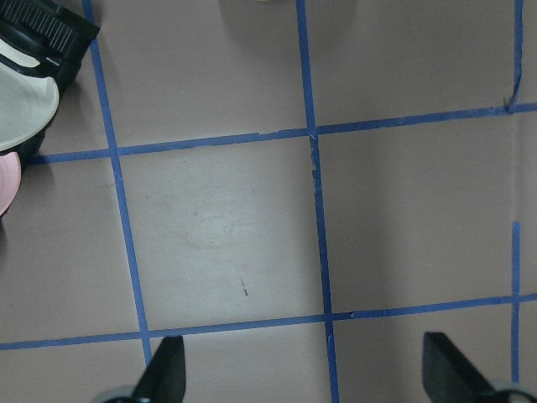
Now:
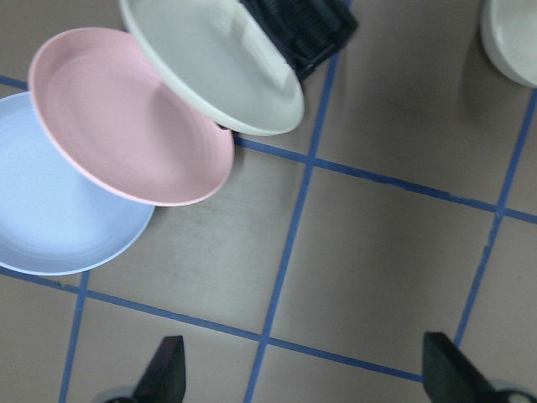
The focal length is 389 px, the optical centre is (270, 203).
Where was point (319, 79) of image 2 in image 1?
[88, 71]
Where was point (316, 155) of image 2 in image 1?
[117, 145]
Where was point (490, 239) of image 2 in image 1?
[317, 163]
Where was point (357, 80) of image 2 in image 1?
[122, 58]
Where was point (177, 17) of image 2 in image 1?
out of view
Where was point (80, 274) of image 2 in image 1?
out of view
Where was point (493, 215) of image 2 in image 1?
[308, 138]
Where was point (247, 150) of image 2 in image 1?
[52, 165]
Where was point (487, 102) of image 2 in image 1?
[254, 31]
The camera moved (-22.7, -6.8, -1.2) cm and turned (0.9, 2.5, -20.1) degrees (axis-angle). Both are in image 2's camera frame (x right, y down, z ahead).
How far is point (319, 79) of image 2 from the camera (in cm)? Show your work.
Same point in image 1: (88, 71)
Lens distortion: small
Corrected for the turn = (88, 71) rotated by (-0.9, -2.5, 20.1) degrees = (125, 17)
Parallax in x = 125 − 319 = -194 px
Pixels from centre = 125 − 270 = -145 px
Depth = (focal length × move right − pixels from centre × move ahead) / parallax = (389 × (-22.7) − (-145) × (-1.2)) / (-194) = (-8830.3 − 174) / (-194) = -9004.3 / (-194) = 46.4 cm
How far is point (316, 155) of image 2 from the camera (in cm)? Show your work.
Same point in image 1: (117, 145)
Lens distortion: small
Corrected for the turn = (117, 145) rotated by (-0.9, -2.5, 20.1) degrees = (127, 98)
Parallax in x = 127 − 316 = -189 px
Pixels from centre = 127 − 270 = -143 px
Depth = (focal length × move right − pixels from centre × move ahead) / parallax = (389 × (-22.7) − (-143) × (-1.2)) / (-189) = (-8830.3 − 171.6) / (-189) = -9001.9 / (-189) = 47.6 cm
